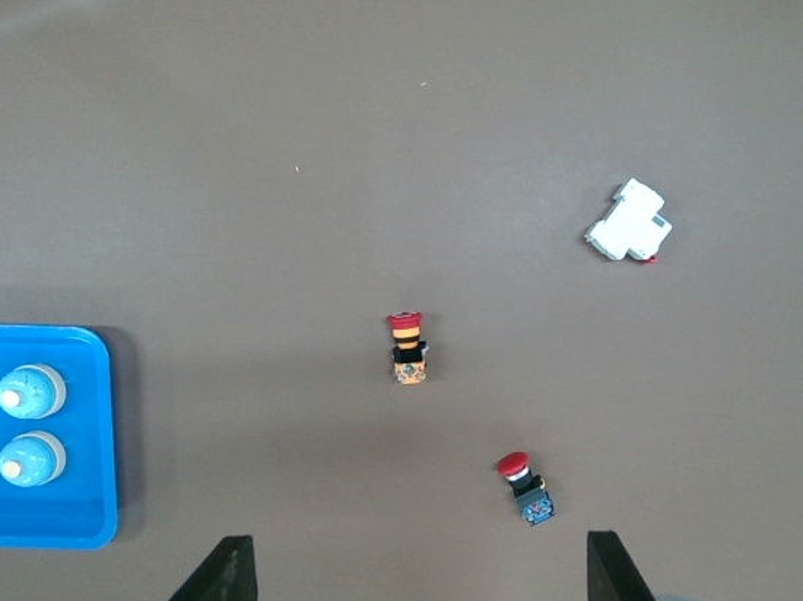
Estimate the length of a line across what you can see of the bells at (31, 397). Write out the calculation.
Real span ≈ 6.4 cm
Endpoints: (31, 363), (31, 419)
Span in the image = 419 − 363 = 56 px
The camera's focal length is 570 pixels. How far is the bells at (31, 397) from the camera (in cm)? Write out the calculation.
Distance from the camera = focal length × real span / span in the image = 570 × 6.4 / 56 = 65.1 cm
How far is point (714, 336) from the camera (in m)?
0.641
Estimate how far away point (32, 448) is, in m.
0.644
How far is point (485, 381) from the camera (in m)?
0.655
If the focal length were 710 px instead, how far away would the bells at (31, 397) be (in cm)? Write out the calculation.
Distance from the camera = focal length × real span / span in the image = 710 × 6.4 / 56 = 81.1 cm
